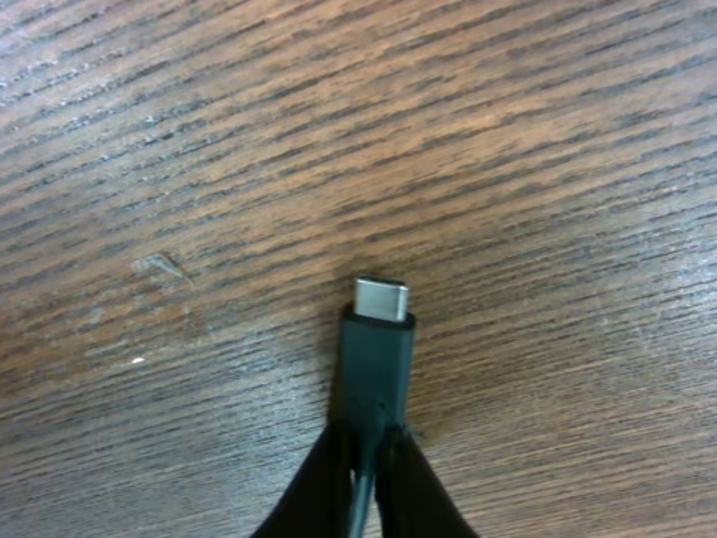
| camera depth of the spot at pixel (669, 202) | 7.2 centimeters. |
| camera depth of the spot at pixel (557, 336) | 8.3 centimeters. |
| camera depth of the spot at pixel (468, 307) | 8.1 centimeters. |
